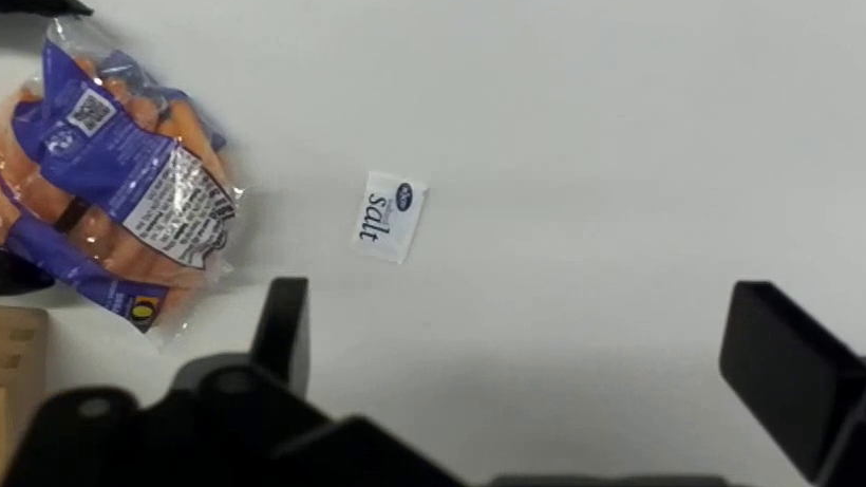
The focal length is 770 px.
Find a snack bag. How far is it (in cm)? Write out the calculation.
Location: (89, 179)
Edges: (1, 103), (223, 265)
Apparent span = √((223 - 1)² + (265 - 103)²) = 275 px
Actual span ≈ 9.7 cm
Distance = focal length × actual span / apparent span = 770 × 9.7 / 275 = 27.2 cm
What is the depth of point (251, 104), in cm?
30.3
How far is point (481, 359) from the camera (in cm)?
36.3
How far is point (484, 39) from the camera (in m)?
0.308
